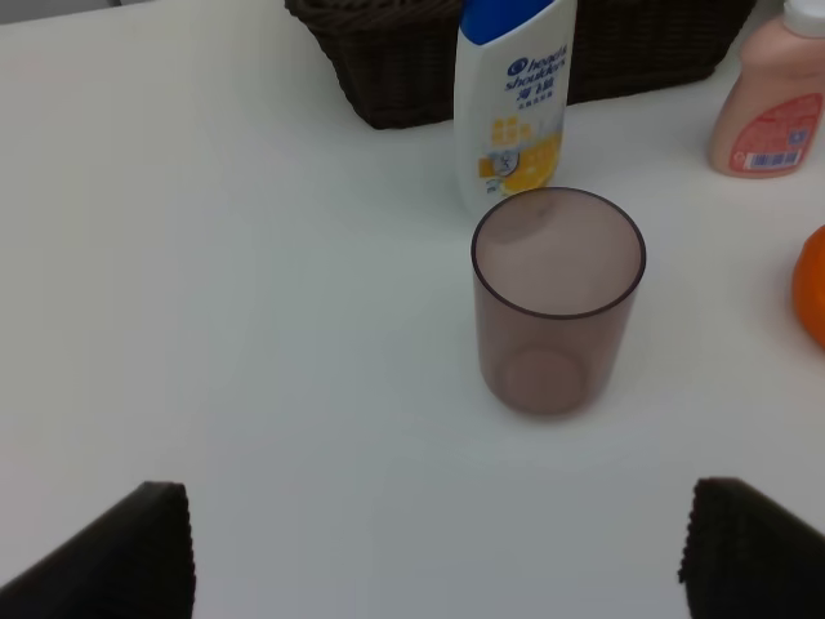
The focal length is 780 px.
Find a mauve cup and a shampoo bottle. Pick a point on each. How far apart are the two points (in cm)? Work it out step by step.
Mauve cup: pixel (558, 303), depth ≈ 36.8 cm
Shampoo bottle: pixel (516, 97), depth ≈ 36.7 cm
Gap across the image ≈ 9.8 cm
Depth gap = 36.8 - 36.7 = 0.1 cm
Straight-line distance = √(gap across the image² + depth gap²) = √(9.8² + 0.1²) = 9.8 cm
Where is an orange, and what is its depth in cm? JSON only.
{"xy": [812, 285], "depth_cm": 38.7}
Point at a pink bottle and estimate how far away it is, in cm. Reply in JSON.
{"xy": [770, 105], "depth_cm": 43.3}
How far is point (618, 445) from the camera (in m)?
0.379
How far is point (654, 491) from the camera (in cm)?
36.4
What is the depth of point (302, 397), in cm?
40.2
